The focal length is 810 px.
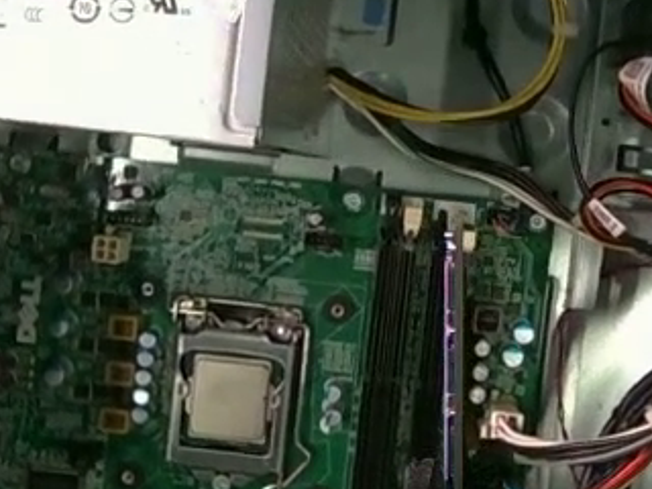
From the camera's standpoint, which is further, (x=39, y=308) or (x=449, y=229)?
(x=39, y=308)

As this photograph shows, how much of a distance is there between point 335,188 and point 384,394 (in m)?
0.082

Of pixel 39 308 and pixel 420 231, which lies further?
pixel 39 308

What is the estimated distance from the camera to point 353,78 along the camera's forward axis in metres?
0.299

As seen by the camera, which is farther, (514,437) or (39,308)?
(39,308)

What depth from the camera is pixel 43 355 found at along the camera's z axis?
1.094ft

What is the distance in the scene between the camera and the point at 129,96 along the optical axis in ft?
0.585

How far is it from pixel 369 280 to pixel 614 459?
0.111 metres

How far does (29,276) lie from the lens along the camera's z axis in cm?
33.1

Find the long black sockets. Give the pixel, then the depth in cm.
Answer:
(406, 355), 31.8 cm

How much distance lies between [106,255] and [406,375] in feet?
0.405

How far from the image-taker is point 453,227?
0.313 meters

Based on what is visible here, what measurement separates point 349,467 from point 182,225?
116mm

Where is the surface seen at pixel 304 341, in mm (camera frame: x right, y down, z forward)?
(-8, 37, 319)

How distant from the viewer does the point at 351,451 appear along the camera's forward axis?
32.5cm

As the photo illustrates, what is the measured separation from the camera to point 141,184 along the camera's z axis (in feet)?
1.063

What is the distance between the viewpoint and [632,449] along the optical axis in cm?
26.0

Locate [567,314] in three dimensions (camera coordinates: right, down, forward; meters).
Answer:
(0.097, 0.028, 0.320)
